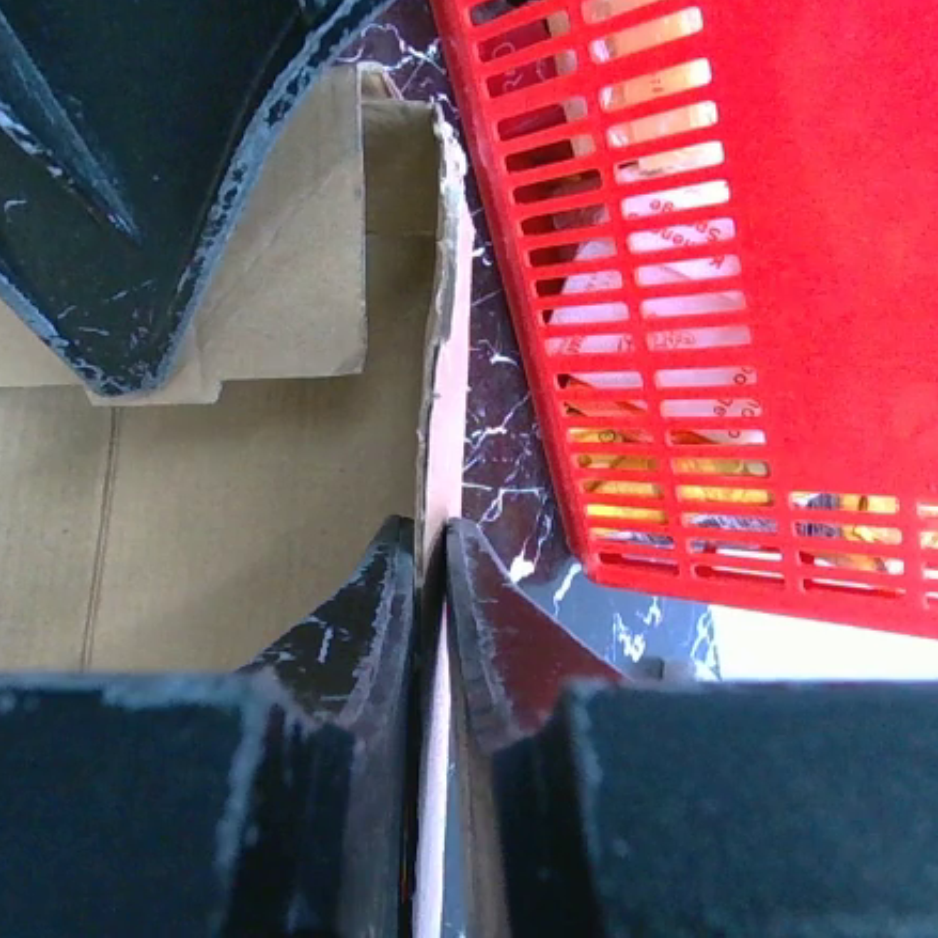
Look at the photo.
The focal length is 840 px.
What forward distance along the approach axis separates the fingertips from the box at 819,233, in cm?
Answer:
I'd say 17.5 cm.
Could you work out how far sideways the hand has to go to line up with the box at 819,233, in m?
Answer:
0.143 m to the right.
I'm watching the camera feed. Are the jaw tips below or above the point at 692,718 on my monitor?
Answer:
In the image, the jaw tips are above the point at 692,718.
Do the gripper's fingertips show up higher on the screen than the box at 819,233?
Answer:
No.
